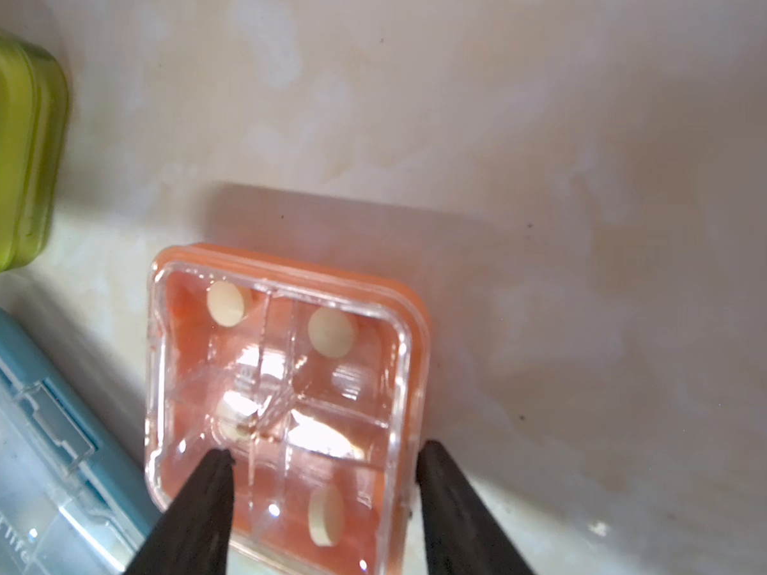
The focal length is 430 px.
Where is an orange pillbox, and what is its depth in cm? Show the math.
Position in the image: (284, 421)
Edge pixels: (259, 559), (298, 262)
Span in pixels = √((298 - 259)² + (559 - 262)²) = 300 px
True span ≈ 6.4 cm
Depth = focal length × true span / span in pixels = 430 × 6.4 / 300 = 9.2 cm
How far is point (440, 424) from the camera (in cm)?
10.7
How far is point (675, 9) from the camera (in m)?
0.08
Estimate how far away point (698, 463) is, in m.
0.09
